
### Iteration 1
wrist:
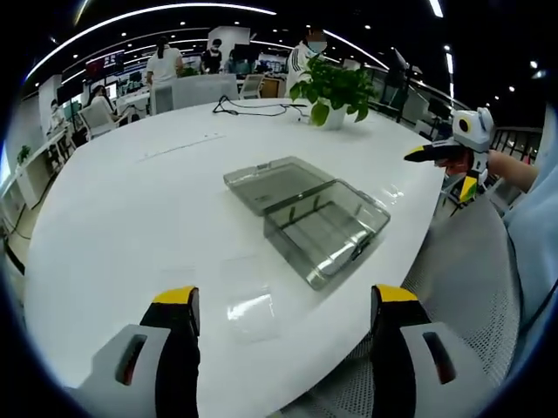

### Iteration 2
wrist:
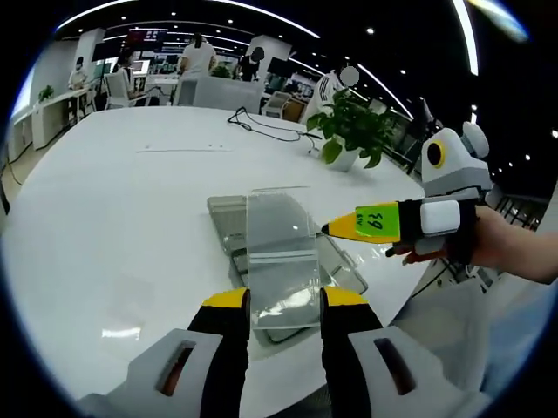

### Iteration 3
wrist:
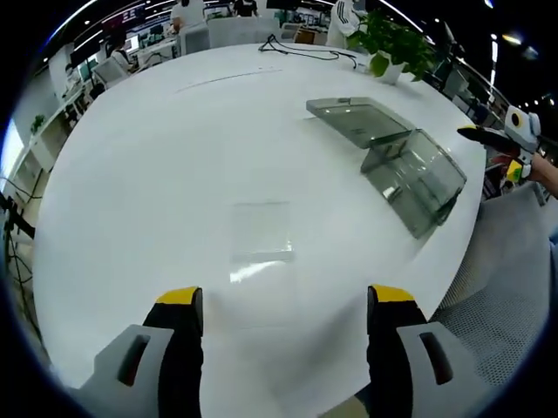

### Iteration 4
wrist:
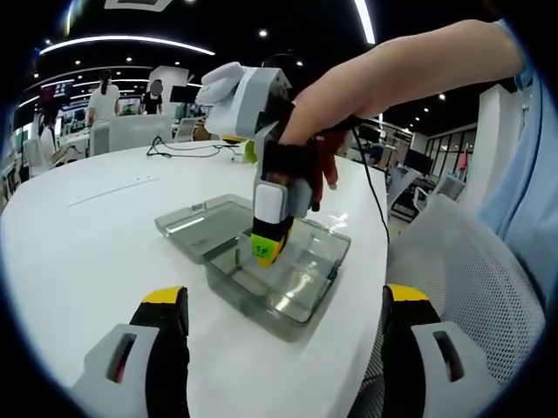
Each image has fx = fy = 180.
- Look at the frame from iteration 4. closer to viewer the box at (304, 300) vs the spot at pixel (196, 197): box at (304, 300)

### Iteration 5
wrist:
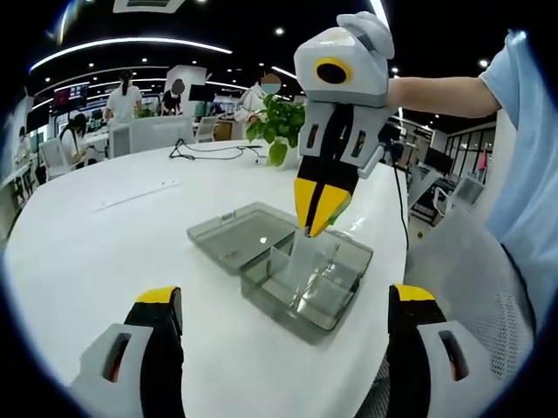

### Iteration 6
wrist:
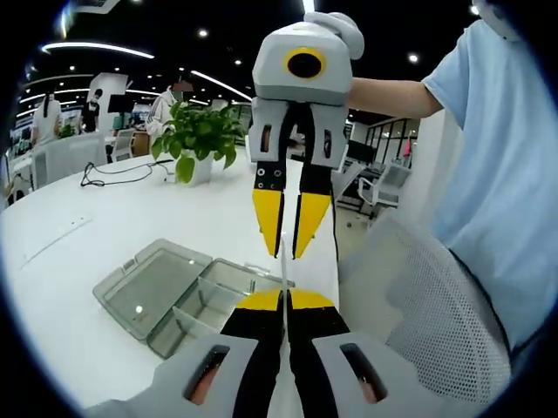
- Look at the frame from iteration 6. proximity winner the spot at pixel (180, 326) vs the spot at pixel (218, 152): spot at pixel (180, 326)
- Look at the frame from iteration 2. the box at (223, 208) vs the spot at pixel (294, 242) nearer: spot at pixel (294, 242)
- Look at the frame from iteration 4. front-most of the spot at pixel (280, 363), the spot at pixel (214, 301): spot at pixel (280, 363)
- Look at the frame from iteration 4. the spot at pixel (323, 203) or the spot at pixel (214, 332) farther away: spot at pixel (323, 203)
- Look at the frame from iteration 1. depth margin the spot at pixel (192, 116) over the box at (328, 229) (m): 0.402
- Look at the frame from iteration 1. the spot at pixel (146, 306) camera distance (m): 0.146
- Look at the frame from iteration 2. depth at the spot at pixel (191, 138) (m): 0.497
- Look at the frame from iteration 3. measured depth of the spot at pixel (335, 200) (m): 0.181
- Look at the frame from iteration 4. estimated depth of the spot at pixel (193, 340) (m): 0.118
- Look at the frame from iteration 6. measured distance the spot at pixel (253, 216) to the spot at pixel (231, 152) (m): 0.281
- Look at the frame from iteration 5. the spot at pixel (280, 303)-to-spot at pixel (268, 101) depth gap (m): 0.502
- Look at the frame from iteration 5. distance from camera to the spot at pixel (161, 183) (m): 0.441
